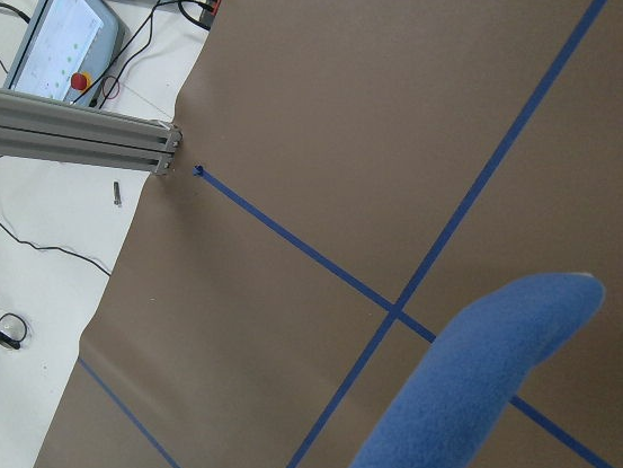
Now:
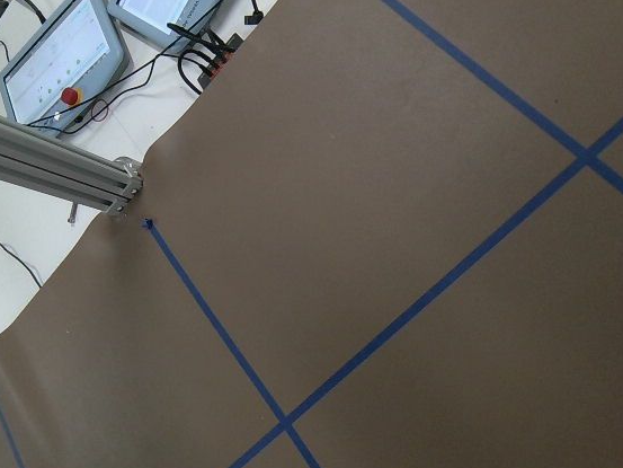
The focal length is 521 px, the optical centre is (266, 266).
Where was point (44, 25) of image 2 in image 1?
[31, 23]
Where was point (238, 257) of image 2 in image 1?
[298, 170]
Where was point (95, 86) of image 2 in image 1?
[99, 64]
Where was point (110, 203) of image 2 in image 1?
[157, 162]
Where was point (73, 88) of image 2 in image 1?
[80, 73]
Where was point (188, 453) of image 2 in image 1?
[306, 371]
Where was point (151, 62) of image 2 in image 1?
[149, 19]
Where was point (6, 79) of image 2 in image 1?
[11, 88]
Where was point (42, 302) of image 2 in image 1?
[119, 280]
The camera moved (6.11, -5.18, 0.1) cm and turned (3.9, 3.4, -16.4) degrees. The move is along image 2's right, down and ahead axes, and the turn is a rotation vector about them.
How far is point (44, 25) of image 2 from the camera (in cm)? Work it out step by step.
Match in image 1: (31, 23)
Lens distortion: small
With the camera's turn undone = (31, 23) rotated by (-3.9, -3.4, 16.4) degrees = (75, 0)
Disparity in x = 75 - 44 = 31 px
Pixels from centre = 75 - 266 = -191 px
Depth = (focal length × move right - pixels from centre × move ahead) / disparity = (521 × 6.11 - (-191) × 0.1) / 31 = (3183.31 - (-19.1)) / 31 = 3202.41 / 31 = 103.3 cm
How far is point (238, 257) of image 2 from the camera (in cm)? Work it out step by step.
Match in image 1: (298, 170)
Lens distortion: small
With the camera's turn undone = (298, 170) rotated by (-3.9, -3.4, 16.4) degrees = (288, 214)
Disparity in x = 288 - 238 = 50 px
Pixels from centre = 288 - 266 = 22 px
Depth = (focal length × move right - pixels from centre × move ahead) / disparity = (521 × 6.11 - 22 × 0.1) / 50 = (3183.31 - 2.2) / 50 = 3181.11 / 50 = 63.6 cm
